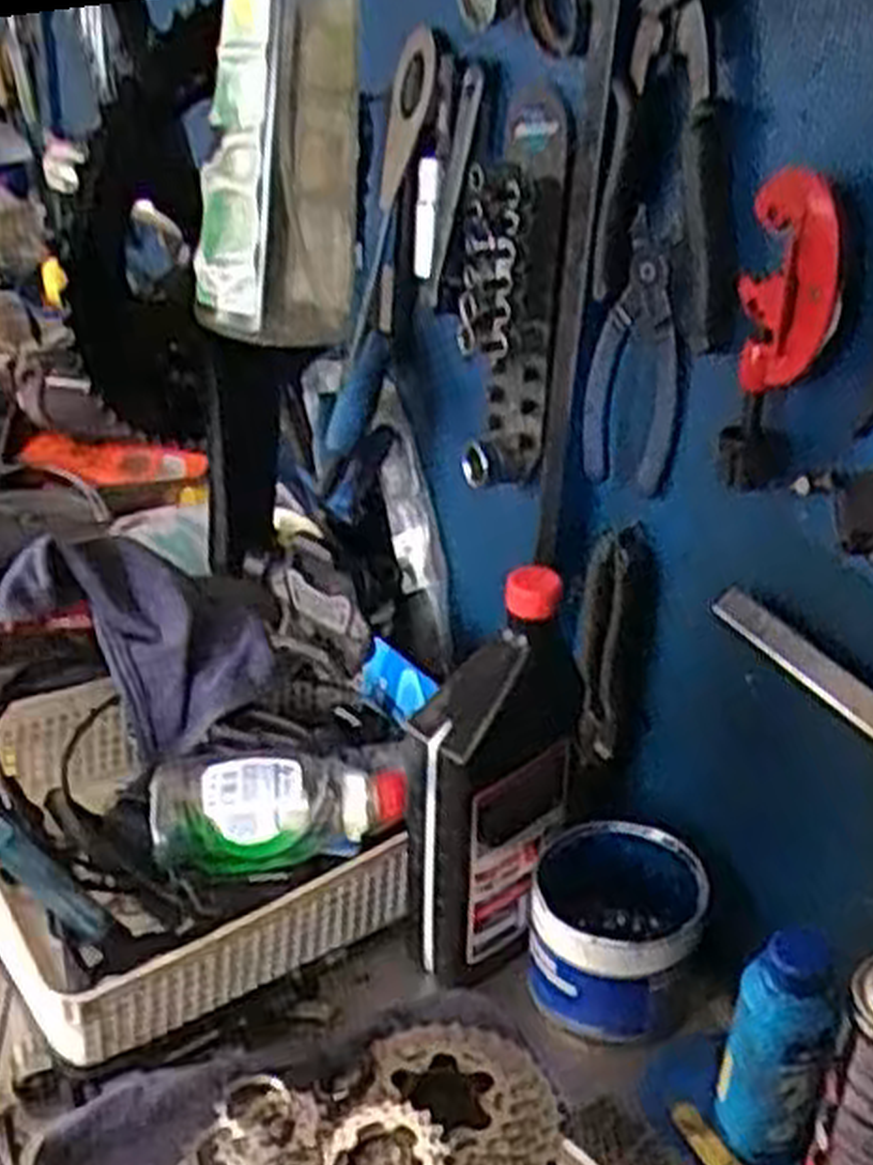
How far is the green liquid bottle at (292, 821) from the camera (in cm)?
78.2
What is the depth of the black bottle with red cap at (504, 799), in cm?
73.8
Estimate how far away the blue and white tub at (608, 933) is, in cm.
76.2
